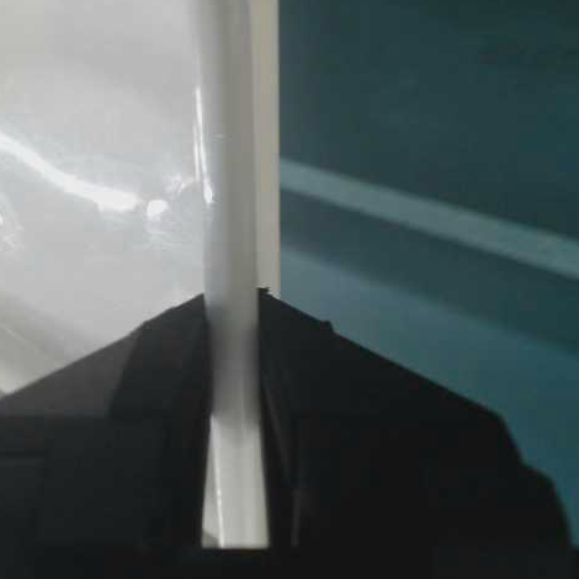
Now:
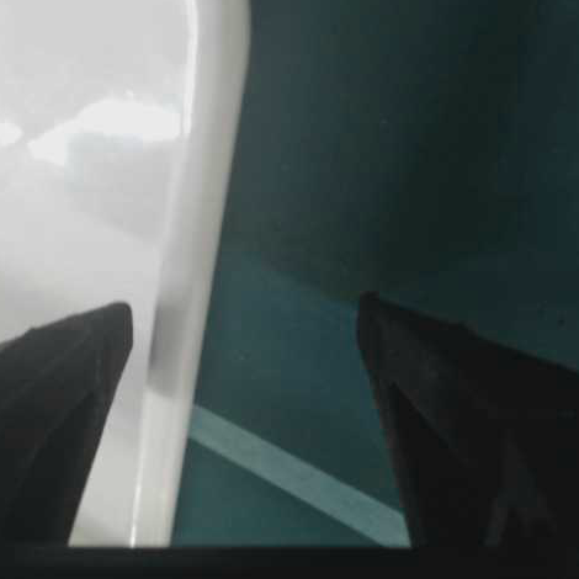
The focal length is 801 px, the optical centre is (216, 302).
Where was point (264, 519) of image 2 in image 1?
[564, 312]
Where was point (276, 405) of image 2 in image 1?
[568, 205]
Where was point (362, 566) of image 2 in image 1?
on the gripper
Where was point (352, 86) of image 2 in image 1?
out of view
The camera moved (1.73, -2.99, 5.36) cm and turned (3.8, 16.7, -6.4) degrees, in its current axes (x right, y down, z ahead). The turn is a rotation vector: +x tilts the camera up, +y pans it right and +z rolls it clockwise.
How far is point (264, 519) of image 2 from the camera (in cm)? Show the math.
Match in image 1: (564, 312)
Lens distortion: small
Corrected for the turn = (564, 312) rotated by (-3.8, -16.7, 6.4) degrees = (307, 386)
Parallax in y = 386 - 519 = -133 px
Pixels from centre = 386 - 302 = 84 px
Depth = (focal length * move down - pixels from centre * move ahead) / parallax = (801 * (-2.99) - 84 * 5.36) / (-133) = (-2394.99 - 450.24) / (-133) = -2845.23 / (-133) = 21.4 cm
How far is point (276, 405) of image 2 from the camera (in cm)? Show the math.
Match in image 1: (568, 205)
Lens distortion: small
Corrected for the turn = (568, 205) rotated by (-3.8, -16.7, 6.4) degrees = (319, 288)
Parallax in y = 288 - 405 = -117 px
Pixels from centre = 288 - 302 = -14 px
Depth = (focal length * move down - pixels from centre * move ahead) / parallax = (801 * (-2.99) - (-14) * 5.36) / (-117) = (-2394.99 - (-75.04)) / (-117) = -2319.95 / (-117) = 19.8 cm
